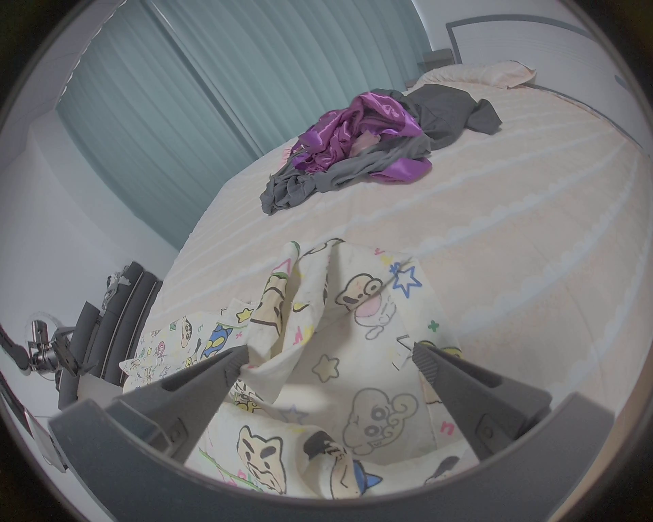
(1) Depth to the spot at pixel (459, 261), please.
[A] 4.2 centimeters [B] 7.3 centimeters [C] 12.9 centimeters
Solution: C
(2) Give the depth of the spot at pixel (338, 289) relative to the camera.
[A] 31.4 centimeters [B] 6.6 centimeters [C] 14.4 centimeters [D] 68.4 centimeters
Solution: C
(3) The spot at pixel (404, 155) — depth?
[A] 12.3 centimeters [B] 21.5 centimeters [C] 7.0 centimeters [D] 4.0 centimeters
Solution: B
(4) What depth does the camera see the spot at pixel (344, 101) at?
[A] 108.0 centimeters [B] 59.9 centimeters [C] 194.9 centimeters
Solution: A
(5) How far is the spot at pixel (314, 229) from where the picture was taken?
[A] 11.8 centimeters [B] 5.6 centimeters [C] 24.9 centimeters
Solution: C
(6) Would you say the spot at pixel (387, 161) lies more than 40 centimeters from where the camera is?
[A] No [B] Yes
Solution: A
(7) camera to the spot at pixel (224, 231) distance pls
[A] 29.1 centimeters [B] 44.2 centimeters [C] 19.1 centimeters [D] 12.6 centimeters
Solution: B
